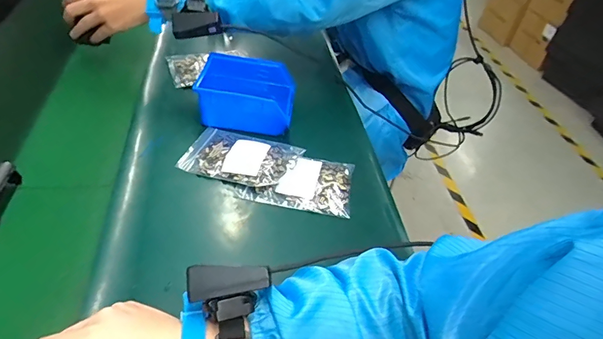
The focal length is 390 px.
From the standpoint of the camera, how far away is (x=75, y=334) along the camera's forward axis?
0.962ft

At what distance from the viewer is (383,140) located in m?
0.939

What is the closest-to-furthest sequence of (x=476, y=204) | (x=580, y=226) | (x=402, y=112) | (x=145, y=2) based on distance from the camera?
(x=580, y=226) < (x=145, y=2) < (x=402, y=112) < (x=476, y=204)

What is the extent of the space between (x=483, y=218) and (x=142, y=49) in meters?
1.845

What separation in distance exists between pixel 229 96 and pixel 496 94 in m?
0.621

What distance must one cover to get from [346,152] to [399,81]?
1.176 ft

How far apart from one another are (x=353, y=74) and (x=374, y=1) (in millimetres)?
266

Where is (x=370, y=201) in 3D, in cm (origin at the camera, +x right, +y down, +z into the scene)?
(9.2, 4.2, 52.1)

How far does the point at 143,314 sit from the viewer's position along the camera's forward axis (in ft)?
1.107

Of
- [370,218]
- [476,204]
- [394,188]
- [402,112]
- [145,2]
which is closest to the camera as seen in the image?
[370,218]

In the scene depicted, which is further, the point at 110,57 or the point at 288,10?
the point at 110,57

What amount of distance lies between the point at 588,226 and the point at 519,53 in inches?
87.43

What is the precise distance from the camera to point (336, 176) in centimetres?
52.8

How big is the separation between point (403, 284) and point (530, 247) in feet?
0.360

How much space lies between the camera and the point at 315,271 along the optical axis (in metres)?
0.354

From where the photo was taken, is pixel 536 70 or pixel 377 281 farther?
pixel 536 70

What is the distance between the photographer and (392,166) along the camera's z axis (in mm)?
1028

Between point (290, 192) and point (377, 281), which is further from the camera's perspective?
point (290, 192)

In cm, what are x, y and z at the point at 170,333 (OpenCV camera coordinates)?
(-11.1, 14.0, 33.2)

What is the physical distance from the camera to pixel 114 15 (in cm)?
61.1

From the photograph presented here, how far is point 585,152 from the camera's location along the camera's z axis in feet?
5.730

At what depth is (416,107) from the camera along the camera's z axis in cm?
91.3

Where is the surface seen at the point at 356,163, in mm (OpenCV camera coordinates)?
(77, -8, 553)
